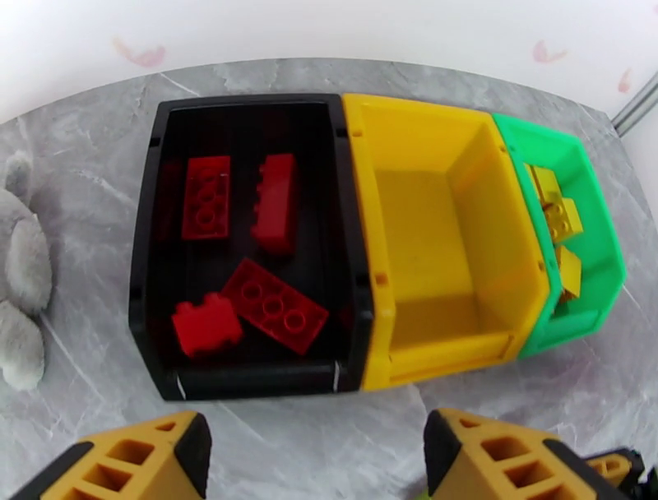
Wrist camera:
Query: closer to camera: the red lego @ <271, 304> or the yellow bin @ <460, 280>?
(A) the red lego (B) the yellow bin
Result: (A) the red lego
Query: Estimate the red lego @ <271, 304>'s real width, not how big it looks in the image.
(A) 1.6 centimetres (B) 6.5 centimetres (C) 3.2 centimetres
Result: (C) 3.2 centimetres
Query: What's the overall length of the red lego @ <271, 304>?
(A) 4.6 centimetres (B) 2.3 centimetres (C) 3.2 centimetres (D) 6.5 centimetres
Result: (D) 6.5 centimetres
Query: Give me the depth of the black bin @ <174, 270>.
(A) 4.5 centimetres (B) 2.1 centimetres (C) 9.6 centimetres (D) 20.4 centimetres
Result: (D) 20.4 centimetres
